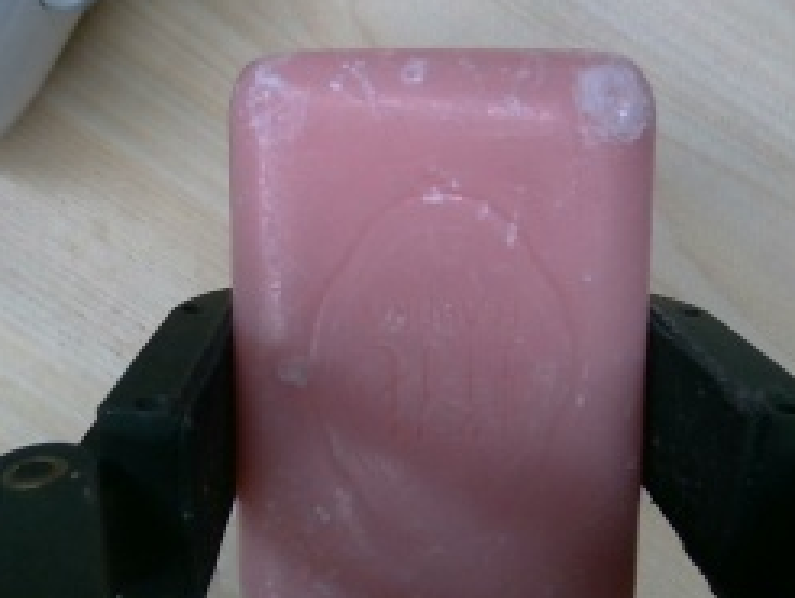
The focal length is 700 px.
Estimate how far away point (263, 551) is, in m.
0.09
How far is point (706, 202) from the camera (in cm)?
16.4
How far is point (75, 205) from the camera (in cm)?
17.6
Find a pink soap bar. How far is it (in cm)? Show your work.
Pixel: (444, 169)
Endpoints: (237, 349), (644, 349)
Apparent size = 644 - 237 = 407 px
True size ≈ 4.9 cm
Depth = focal length × true size / apparent size = 700 × 4.9 / 407 = 8.4 cm
